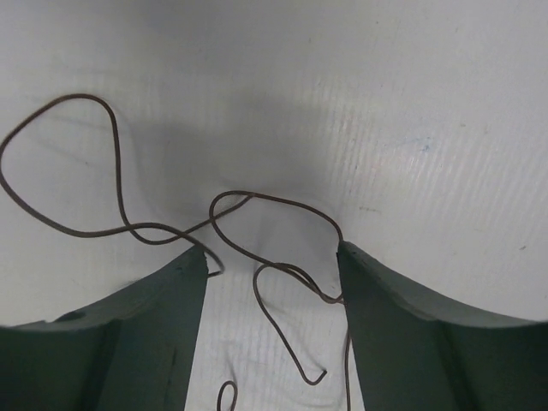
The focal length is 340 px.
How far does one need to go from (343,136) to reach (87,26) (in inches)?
4.27

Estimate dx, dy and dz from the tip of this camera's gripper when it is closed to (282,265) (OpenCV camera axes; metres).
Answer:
(0.005, 0.009, 0.013)

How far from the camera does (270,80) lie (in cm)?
13.5

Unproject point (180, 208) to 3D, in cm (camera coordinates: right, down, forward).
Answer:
(-4.2, -0.1, 15.0)

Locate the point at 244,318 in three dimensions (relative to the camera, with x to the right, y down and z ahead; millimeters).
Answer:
(-16, 55, 171)

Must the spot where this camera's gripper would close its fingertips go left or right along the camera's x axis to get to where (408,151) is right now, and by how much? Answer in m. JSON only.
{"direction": "right", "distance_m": 0.061}

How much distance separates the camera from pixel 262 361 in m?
0.181

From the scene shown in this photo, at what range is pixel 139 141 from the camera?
139 millimetres

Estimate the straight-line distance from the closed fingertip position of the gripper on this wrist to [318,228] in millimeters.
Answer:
25

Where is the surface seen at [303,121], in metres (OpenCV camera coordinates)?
(0.012, -0.038, 0.141)

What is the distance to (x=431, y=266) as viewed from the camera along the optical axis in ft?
0.553

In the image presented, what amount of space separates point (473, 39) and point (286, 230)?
0.112m

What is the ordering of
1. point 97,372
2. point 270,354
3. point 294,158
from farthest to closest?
point 270,354 → point 294,158 → point 97,372

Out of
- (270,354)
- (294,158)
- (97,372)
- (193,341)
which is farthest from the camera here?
(270,354)

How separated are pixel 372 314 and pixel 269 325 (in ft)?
0.282

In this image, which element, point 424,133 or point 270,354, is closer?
point 424,133

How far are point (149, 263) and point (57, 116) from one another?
0.239 ft

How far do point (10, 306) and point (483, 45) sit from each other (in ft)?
0.798

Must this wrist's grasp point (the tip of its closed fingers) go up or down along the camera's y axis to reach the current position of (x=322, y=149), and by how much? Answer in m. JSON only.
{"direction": "up", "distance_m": 0.044}

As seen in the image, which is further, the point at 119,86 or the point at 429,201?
the point at 429,201

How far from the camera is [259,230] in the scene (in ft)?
0.510

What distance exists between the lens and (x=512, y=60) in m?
0.139

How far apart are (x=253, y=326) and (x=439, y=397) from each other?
119 mm

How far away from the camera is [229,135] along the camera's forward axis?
0.461 feet

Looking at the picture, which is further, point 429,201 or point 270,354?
point 270,354

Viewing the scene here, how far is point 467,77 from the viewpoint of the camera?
140 millimetres

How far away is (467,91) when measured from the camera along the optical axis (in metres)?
0.141
